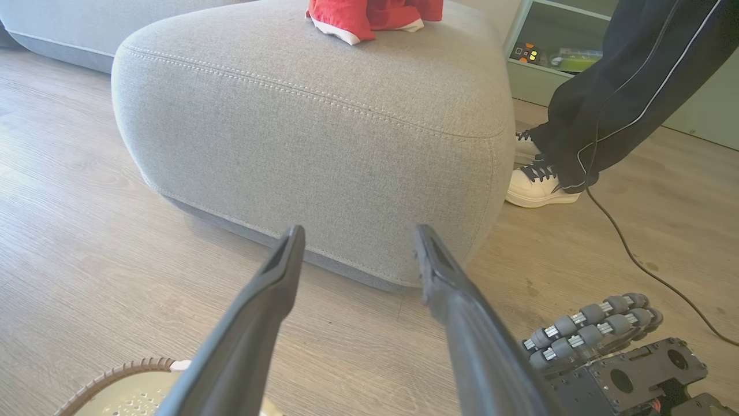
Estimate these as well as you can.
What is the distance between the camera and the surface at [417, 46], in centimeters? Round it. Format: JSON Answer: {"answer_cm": 38}
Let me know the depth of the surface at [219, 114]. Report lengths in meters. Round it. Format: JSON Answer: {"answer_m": 0.33}
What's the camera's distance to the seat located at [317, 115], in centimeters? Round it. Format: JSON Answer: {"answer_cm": 30}
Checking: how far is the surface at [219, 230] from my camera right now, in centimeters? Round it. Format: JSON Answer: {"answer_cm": 56}
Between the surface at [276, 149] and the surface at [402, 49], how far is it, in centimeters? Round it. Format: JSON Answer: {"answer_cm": 21}
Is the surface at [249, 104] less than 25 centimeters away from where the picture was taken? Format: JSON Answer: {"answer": false}
